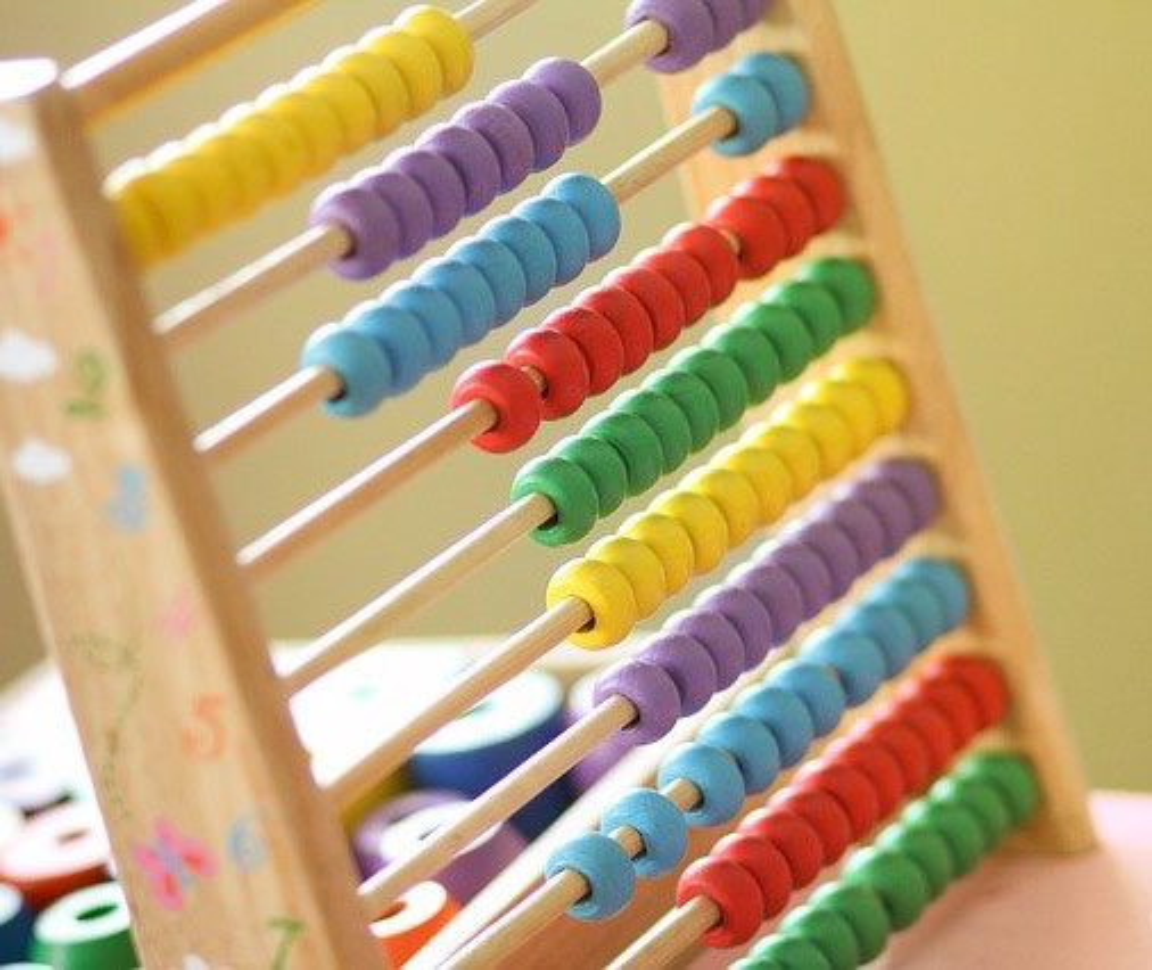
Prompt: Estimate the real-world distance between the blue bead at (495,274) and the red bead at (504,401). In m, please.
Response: Roughly 0.025 metres.

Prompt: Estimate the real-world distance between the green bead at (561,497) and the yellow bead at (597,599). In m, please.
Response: Roughly 0.022 metres.

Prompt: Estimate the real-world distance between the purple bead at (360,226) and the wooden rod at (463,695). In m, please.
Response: Roughly 0.090 metres.

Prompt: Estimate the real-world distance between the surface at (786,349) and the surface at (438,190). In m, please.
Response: Roughly 0.110 metres.

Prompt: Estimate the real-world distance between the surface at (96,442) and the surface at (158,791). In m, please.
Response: Roughly 0.064 metres.

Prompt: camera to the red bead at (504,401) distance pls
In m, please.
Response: It's about 0.731 metres away.

